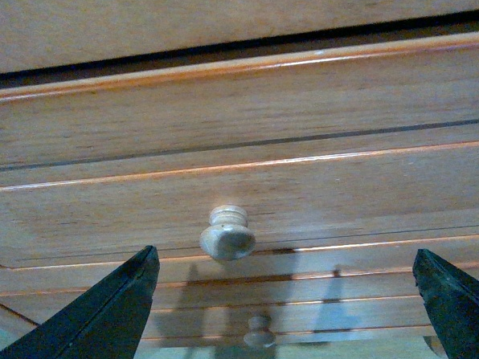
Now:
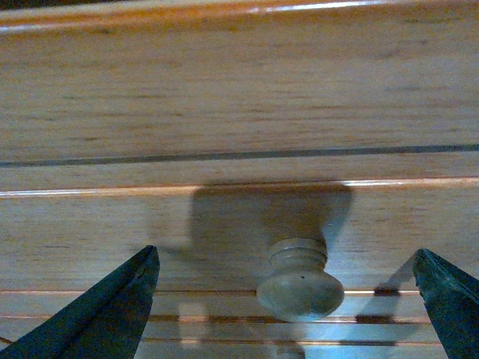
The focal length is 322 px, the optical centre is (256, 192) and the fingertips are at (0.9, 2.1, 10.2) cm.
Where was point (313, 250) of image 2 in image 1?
[235, 212]
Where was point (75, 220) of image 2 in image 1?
[80, 201]
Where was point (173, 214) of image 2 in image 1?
[143, 192]
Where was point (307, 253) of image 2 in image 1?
[230, 214]
